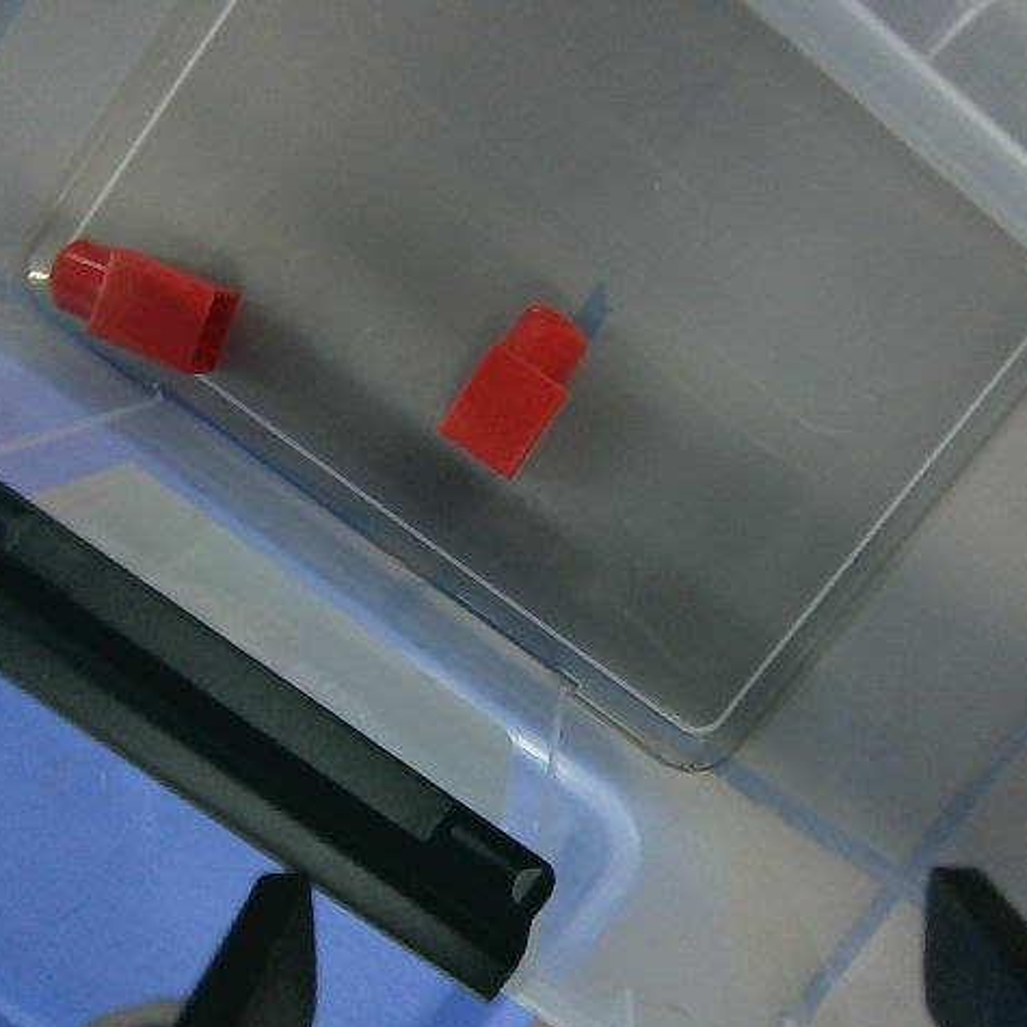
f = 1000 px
depth of the red block at 500,416
(in centimeters) Answer in JSON.

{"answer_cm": 34.4}

Looking at the picture, what's the actual width of the red block at 500,416 (centimeters)? Answer in JSON.

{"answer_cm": 3.1}

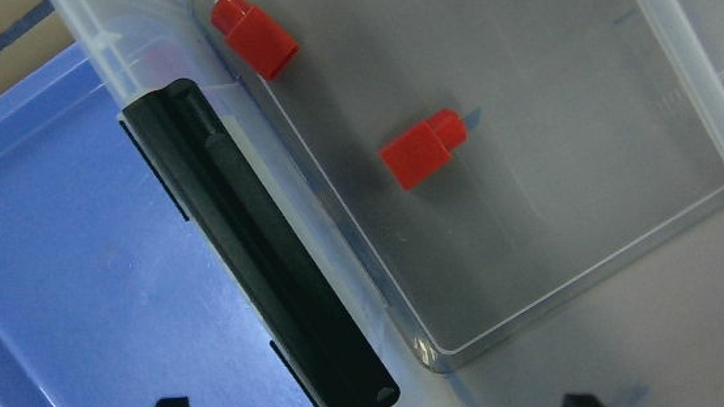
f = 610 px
depth of the red block at 252,32
(in centimeters) Answer in JSON.

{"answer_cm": 38.8}

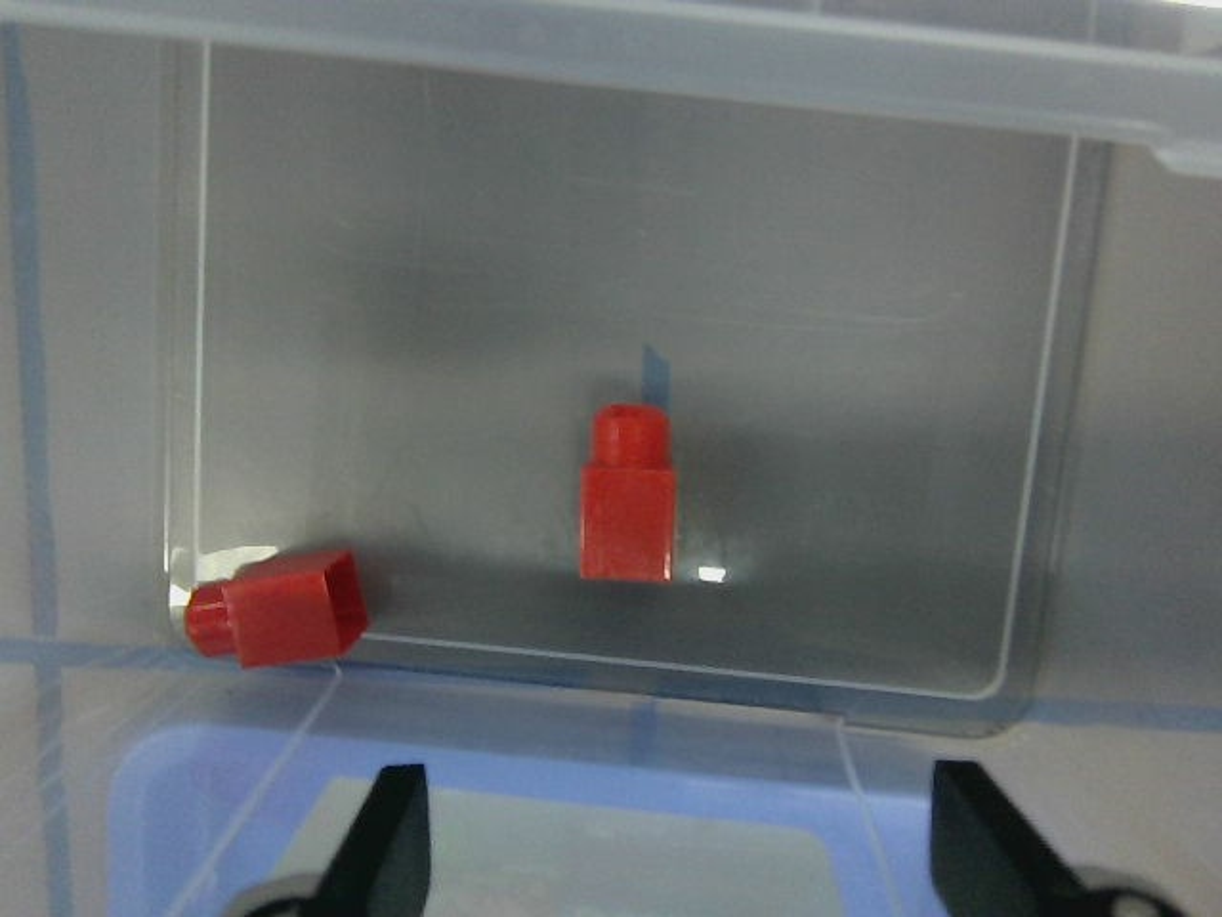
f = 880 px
depth of the red block at 631,486
(in centimeters) Answer in JSON.

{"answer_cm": 29.0}

